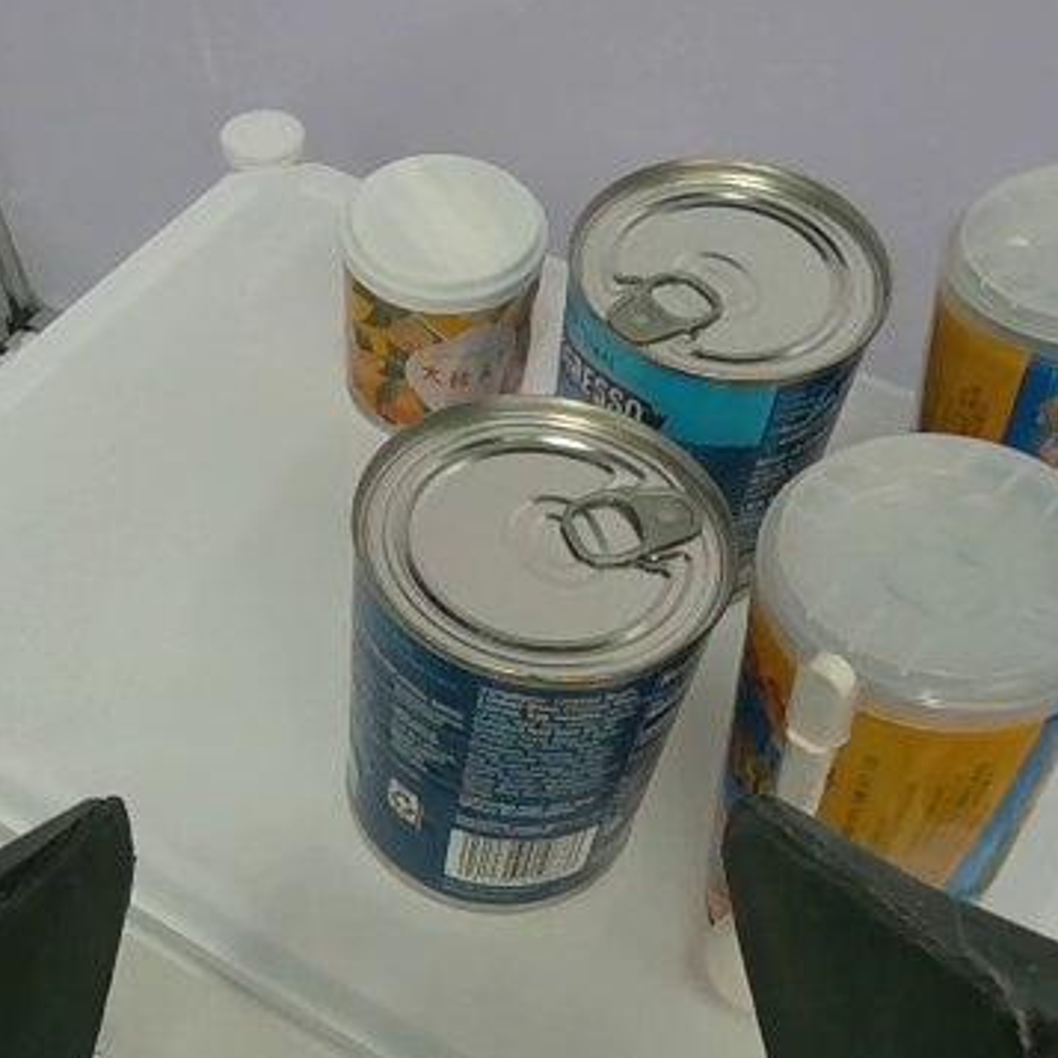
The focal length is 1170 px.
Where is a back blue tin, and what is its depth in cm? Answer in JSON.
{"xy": [721, 300], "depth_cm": 30.6}
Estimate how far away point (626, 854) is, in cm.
33.0
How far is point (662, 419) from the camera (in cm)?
30.4
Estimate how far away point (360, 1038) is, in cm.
28.9
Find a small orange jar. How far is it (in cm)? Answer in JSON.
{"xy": [448, 283], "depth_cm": 35.6}
